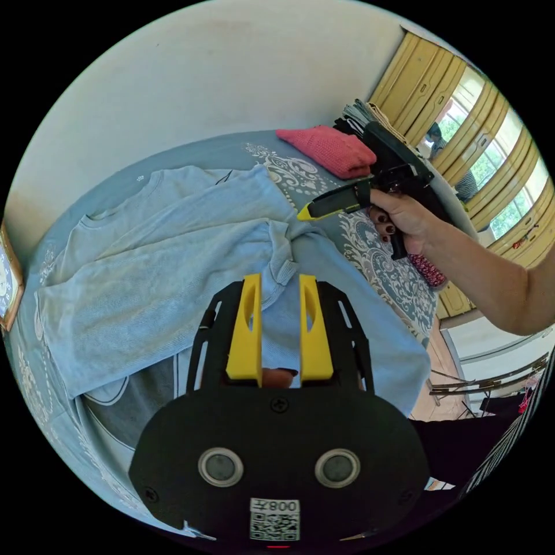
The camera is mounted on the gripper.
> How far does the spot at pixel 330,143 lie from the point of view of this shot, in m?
0.458 metres
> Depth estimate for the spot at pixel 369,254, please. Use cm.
39.6 centimetres
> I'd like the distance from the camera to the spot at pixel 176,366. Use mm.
196 millimetres
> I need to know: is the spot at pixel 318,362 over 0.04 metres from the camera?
yes
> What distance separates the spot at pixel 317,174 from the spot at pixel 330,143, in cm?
15.2 centimetres
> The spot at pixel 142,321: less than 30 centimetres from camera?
yes
